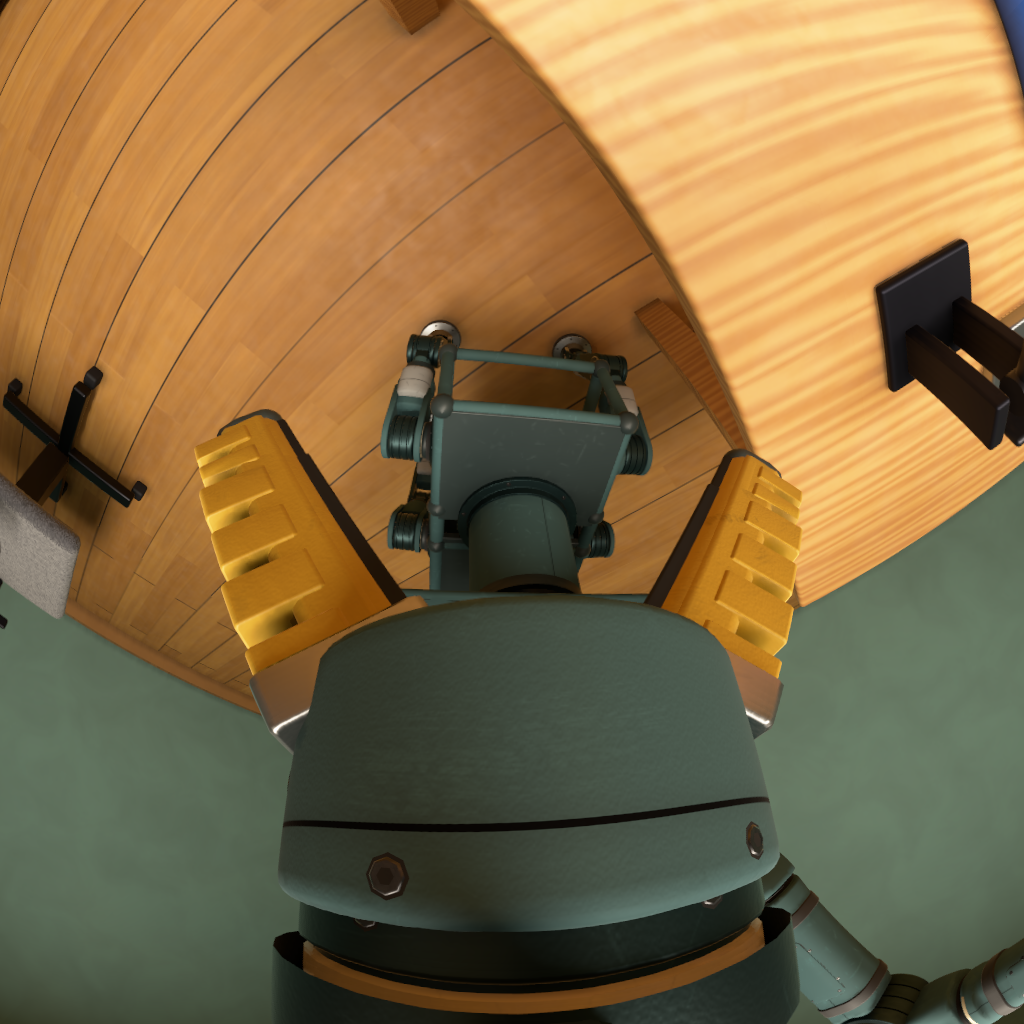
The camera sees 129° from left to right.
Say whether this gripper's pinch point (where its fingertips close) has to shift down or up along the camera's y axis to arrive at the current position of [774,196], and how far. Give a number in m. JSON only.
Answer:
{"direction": "up", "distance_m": 0.166}

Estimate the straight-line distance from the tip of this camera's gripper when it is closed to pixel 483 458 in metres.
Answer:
0.541

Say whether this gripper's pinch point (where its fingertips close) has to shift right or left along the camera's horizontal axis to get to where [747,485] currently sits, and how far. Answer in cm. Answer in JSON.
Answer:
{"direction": "right", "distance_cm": 5.7}

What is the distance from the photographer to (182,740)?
1.939 meters

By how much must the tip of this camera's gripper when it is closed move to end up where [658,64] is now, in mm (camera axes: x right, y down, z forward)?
(72, -205, 17)

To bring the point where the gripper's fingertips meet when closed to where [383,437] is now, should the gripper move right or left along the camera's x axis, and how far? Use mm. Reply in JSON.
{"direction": "left", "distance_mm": 202}

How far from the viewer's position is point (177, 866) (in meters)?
1.449

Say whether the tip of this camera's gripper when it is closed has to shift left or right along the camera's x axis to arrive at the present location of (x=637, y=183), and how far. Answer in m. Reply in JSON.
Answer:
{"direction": "right", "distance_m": 0.065}

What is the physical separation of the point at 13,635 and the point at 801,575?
10.333ft

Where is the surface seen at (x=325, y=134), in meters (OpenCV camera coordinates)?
(-0.377, -0.764, 0.641)

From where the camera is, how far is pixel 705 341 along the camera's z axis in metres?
0.260

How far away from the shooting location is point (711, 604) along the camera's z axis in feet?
0.234

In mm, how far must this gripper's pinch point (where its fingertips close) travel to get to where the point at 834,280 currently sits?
269

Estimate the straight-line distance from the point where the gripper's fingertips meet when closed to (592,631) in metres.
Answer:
0.078

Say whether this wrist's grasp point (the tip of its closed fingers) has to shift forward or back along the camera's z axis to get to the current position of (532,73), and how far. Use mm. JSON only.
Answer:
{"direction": "forward", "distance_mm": 30}

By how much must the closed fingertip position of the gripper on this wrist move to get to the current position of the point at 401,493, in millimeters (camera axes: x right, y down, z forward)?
(-334, -45, 1232)

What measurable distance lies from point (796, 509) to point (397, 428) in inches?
26.15

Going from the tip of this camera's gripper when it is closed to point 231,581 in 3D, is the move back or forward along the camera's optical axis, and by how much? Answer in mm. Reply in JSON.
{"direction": "back", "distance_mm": 56}

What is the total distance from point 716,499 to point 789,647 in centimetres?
251.7

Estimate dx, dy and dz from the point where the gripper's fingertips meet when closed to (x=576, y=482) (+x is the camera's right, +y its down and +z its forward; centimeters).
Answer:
(10.1, -3.5, 58.1)
